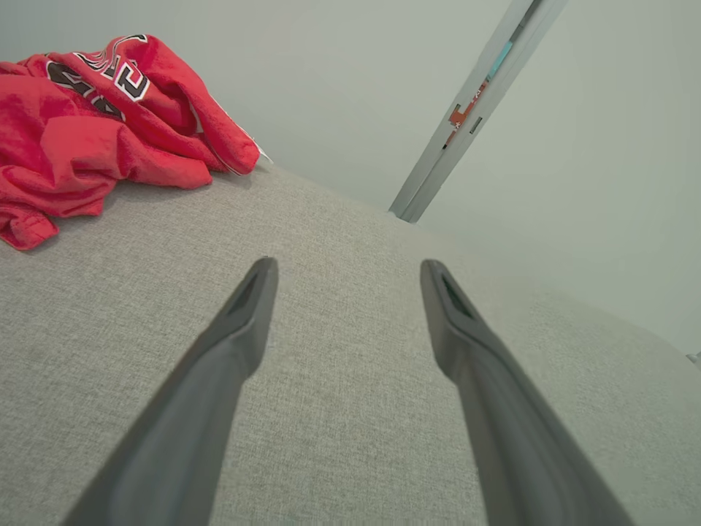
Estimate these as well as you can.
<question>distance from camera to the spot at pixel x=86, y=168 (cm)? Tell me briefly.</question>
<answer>I'd estimate 22.9 centimeters.</answer>
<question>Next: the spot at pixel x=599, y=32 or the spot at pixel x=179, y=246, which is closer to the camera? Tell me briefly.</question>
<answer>The spot at pixel x=179, y=246 is the nearer one.</answer>
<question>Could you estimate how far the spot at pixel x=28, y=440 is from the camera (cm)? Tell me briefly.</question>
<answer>Close to 15.2 centimeters.</answer>
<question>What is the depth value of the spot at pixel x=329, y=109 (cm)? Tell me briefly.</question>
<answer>68.6 centimeters.</answer>
